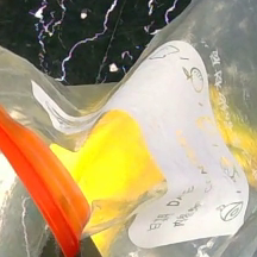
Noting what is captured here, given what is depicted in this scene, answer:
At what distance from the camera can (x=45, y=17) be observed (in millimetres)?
386

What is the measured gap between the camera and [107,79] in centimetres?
37.9

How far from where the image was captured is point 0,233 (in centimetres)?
38.7

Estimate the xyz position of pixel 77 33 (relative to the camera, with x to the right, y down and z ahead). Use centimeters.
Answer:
(-4.2, -7.5, 38.3)

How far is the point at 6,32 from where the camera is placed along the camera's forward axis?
0.389 m

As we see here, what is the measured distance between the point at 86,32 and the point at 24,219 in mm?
162

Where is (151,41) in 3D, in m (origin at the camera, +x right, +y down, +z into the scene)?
(0.017, -0.067, 0.376)

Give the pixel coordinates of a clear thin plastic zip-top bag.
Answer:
(244, 45)

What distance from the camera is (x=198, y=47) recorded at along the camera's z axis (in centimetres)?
37.2

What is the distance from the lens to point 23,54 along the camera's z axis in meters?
0.387

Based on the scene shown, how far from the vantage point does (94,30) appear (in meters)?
0.382

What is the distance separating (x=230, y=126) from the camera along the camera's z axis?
0.360 meters
